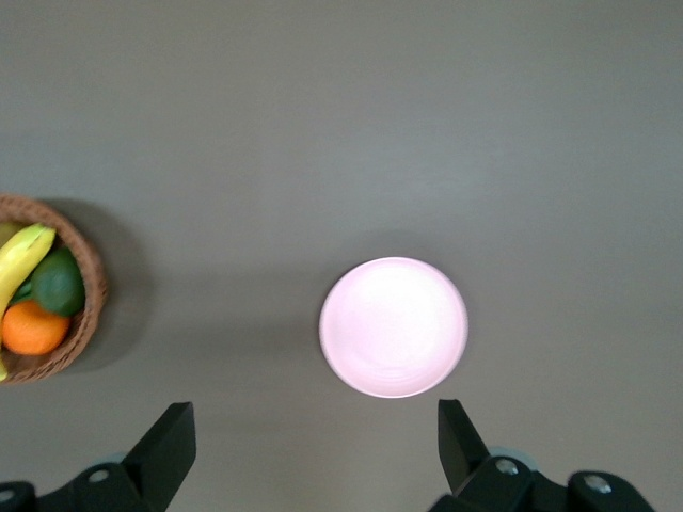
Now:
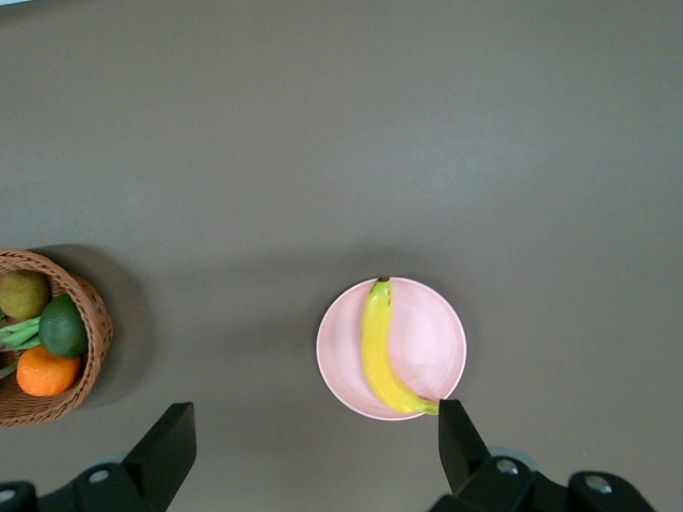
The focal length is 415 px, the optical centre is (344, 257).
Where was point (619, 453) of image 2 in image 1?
[592, 439]
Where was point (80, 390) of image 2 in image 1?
[70, 351]
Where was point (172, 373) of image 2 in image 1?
[166, 342]
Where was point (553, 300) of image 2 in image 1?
[545, 291]
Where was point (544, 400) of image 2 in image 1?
[530, 386]
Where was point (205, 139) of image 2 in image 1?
[227, 106]
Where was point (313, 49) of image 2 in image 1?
[343, 32]
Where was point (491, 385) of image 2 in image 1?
[483, 369]
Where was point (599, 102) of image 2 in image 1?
[599, 114]
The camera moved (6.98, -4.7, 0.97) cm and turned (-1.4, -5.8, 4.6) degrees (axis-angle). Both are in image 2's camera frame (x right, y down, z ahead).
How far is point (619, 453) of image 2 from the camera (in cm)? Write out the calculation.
Match in image 1: (592, 439)
Lens distortion: small
Corrected for the turn = (592, 439) rotated by (1.4, 5.8, -4.6) degrees = (665, 416)
Shift in x = 665 - 619 = 46 px
Pixels from centre = 665 - 344 = 321 px
Depth = (focal length * move right - pixels from centre * move ahead) / shift = (415 * 6.98 - 321 * 0.97) / 46 = (2896.7 - 311.37) / 46 = 2585.33 / 46 = 56.2 cm
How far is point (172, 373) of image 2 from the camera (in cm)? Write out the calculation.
Match in image 1: (166, 342)
Lens distortion: small
Corrected for the turn = (166, 342) rotated by (1.4, 5.8, -4.6) degrees = (221, 340)
Shift in x = 221 - 172 = 49 px
Pixels from centre = 221 - 344 = -123 px
Depth = (focal length * move right - pixels from centre * move ahead) / shift = (415 * 6.98 - (-123) * 0.97) / 49 = (2896.7 - (-119.31)) / 49 = 3016.01 / 49 = 61.6 cm
